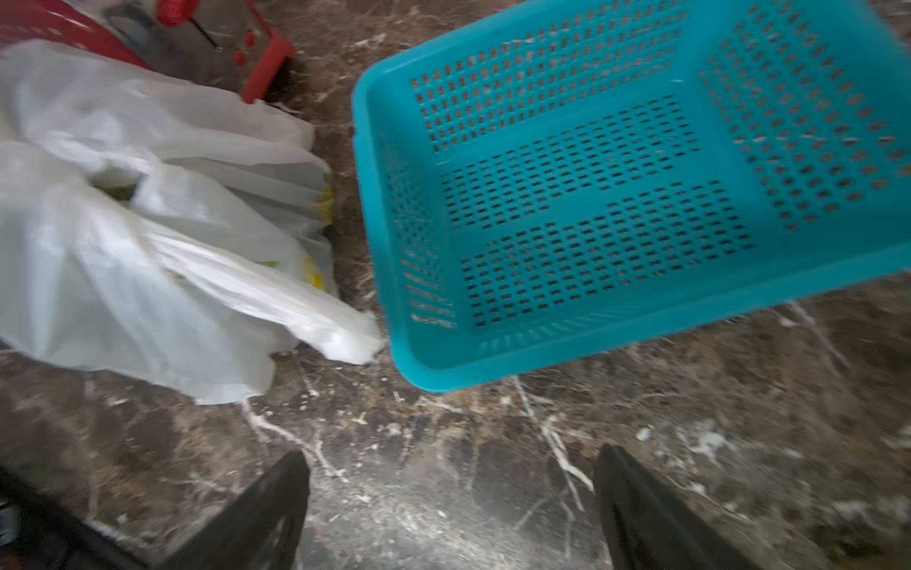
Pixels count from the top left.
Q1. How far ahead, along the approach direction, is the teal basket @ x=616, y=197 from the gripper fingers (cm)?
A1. Moving straight along its axis, the tool tip reaches the level of the teal basket @ x=616, y=197 after 25.3 centimeters.

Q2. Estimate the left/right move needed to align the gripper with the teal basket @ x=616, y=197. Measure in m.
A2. The left/right gap between the gripper fingers and the teal basket @ x=616, y=197 measures 0.156 meters right.

